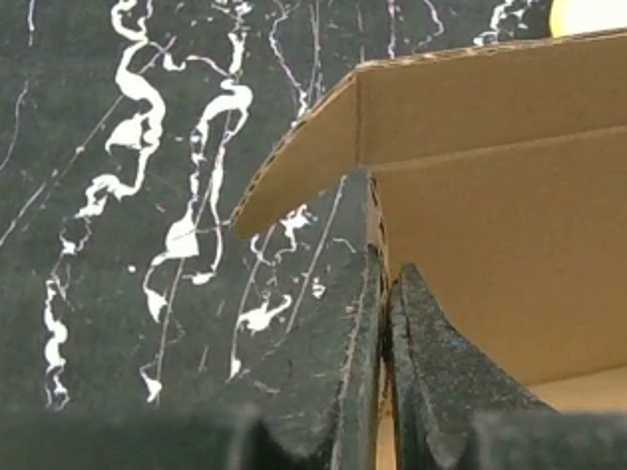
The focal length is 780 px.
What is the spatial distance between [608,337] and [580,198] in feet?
0.336

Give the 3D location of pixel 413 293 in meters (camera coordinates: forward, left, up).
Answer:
(0.123, -0.016, -0.009)

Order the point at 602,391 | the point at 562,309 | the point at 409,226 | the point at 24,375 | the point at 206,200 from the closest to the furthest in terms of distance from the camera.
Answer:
the point at 409,226 → the point at 562,309 → the point at 602,391 → the point at 24,375 → the point at 206,200

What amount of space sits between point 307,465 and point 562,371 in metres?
0.256

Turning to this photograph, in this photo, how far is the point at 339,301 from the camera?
0.399 ft

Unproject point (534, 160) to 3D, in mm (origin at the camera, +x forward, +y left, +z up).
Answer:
(155, -45, 15)

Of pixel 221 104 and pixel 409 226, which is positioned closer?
pixel 409 226

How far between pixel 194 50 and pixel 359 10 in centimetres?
8.6

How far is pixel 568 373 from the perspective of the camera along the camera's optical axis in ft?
0.929

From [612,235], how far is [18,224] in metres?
0.246

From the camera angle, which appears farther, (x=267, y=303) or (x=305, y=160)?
(x=267, y=303)

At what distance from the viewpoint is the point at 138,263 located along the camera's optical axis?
328 millimetres

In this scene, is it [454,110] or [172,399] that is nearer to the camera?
[454,110]

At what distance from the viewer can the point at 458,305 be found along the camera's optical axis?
0.211 m

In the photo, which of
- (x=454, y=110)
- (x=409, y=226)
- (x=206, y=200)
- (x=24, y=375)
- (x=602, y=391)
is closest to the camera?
(x=454, y=110)

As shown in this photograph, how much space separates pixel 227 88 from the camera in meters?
0.371

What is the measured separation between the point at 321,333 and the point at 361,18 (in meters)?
0.312

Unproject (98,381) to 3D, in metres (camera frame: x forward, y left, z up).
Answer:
(0.304, 0.079, -0.054)

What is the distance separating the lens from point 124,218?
33.8 centimetres

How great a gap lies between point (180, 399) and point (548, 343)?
0.137 metres

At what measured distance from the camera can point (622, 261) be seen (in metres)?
0.205

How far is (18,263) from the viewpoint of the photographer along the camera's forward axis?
329 mm

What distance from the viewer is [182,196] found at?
1.125 ft
